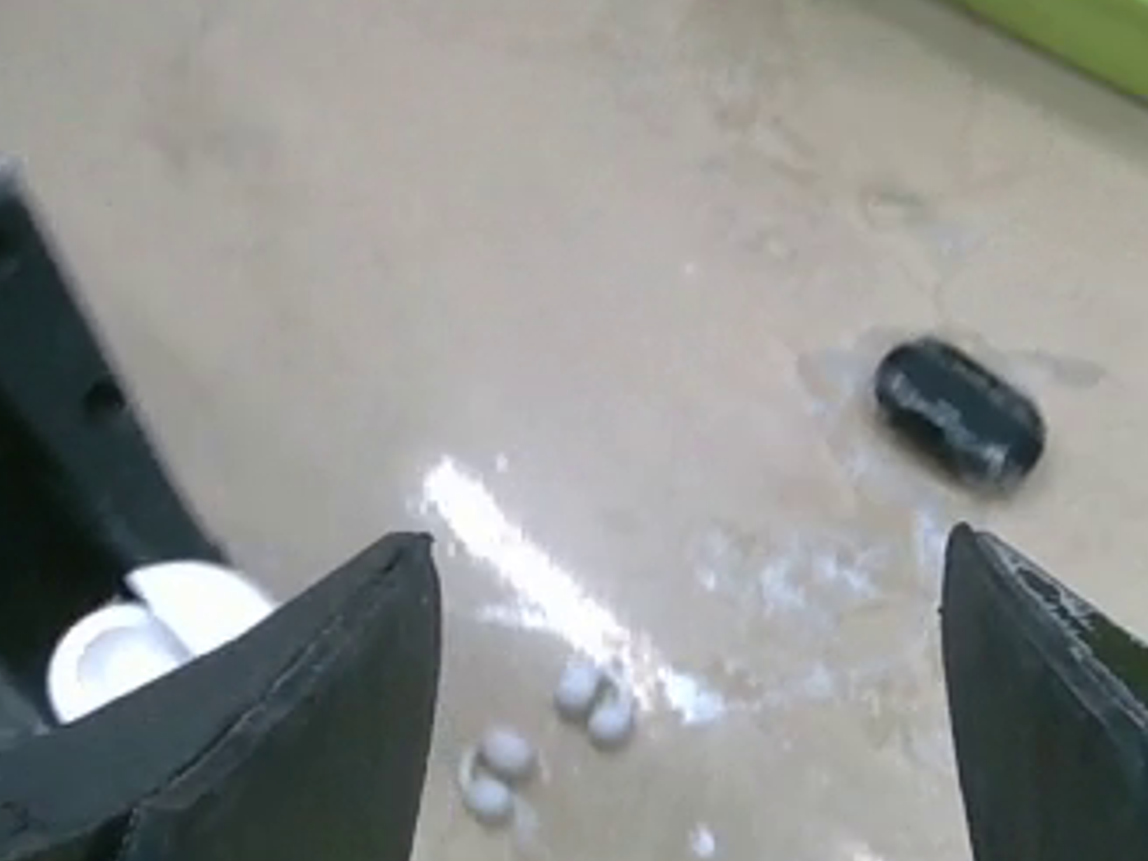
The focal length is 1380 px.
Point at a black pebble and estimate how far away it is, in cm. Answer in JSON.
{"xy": [939, 400], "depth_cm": 49.1}
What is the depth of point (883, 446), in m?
0.509
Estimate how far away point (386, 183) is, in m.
0.578
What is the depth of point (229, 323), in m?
0.547
